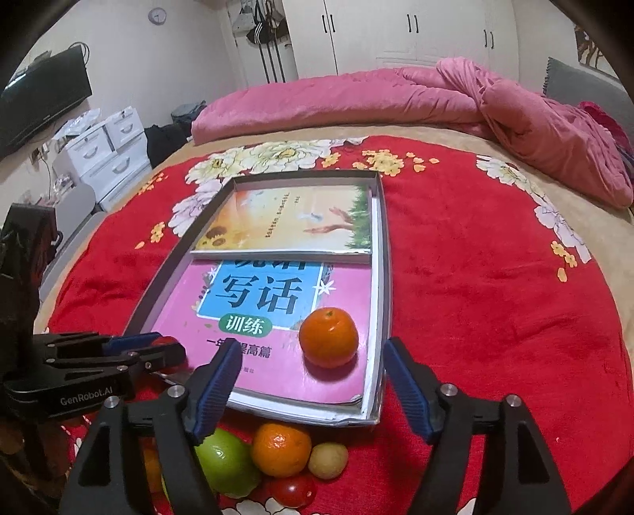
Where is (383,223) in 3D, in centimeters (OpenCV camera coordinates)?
(7.0, -5.5, 23.8)

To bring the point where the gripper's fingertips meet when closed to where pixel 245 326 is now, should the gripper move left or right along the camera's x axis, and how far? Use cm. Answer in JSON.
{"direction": "left", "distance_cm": 6.0}

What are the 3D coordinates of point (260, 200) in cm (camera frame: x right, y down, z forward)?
(-7.5, -10.7, 32.1)

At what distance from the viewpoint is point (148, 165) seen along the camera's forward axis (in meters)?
1.172

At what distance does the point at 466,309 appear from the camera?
17.7cm

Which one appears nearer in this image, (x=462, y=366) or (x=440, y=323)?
(x=462, y=366)

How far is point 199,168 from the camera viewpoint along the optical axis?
0.443 meters

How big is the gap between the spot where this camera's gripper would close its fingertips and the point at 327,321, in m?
0.027

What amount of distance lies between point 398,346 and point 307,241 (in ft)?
0.546

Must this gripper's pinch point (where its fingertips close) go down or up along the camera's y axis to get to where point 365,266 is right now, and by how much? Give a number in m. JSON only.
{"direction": "up", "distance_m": 0.047}

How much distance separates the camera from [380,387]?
129mm

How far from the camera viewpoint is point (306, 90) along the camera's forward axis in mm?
592

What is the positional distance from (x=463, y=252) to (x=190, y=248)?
1.012 ft

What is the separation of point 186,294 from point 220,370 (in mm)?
182

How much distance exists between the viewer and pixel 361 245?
0.752 feet

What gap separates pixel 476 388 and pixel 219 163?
53.6cm

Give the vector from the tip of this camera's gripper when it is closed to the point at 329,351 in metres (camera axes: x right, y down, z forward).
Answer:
(0.008, 0.011, 0.020)

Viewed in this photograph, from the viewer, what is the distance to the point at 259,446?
0.116m

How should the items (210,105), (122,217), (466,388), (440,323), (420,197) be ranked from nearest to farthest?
(466,388) → (440,323) → (420,197) → (122,217) → (210,105)

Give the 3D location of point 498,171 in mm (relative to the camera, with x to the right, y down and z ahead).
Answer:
(312, -180, 295)

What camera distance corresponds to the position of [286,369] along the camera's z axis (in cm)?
17.2

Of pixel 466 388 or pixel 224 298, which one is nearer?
pixel 466 388

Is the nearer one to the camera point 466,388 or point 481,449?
point 481,449

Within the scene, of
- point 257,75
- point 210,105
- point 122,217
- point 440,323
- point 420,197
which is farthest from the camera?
point 257,75

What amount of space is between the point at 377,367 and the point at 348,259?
107mm

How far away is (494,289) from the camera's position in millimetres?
181

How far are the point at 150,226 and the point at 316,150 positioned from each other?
1.077 ft
